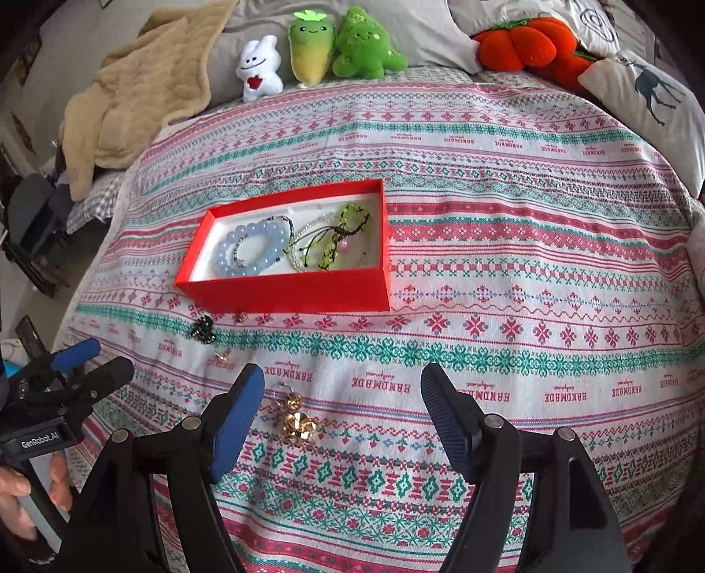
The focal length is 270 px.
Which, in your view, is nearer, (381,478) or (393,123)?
(381,478)

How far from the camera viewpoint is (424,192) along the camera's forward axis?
0.822 ft

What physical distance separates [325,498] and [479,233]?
244 millimetres

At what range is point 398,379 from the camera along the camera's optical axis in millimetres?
178

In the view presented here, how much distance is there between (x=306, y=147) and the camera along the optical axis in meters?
0.342

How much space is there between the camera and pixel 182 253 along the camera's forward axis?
0.281 m

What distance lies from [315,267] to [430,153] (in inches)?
8.65

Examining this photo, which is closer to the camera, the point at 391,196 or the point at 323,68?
the point at 391,196

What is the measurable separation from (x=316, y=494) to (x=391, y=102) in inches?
18.43

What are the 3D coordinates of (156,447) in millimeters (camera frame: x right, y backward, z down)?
(-58, -59, 46)

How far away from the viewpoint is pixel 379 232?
0.196 meters

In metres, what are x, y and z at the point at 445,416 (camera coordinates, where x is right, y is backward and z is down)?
(0.034, -0.081, 0.040)

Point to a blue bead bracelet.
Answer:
(220,260)

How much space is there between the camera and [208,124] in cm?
42.9

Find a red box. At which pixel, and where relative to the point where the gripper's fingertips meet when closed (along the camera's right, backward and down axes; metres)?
[291,291], offset (-0.041, -0.068, -0.041)

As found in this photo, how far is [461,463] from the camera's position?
6.5cm

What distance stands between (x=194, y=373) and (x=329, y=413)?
0.455 feet

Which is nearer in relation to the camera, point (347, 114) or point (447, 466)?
point (447, 466)

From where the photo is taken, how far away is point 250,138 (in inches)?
15.28

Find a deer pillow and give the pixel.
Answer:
(652, 97)

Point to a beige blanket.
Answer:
(145,97)

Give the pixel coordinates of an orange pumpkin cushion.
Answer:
(524, 44)

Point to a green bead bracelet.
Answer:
[328,251]
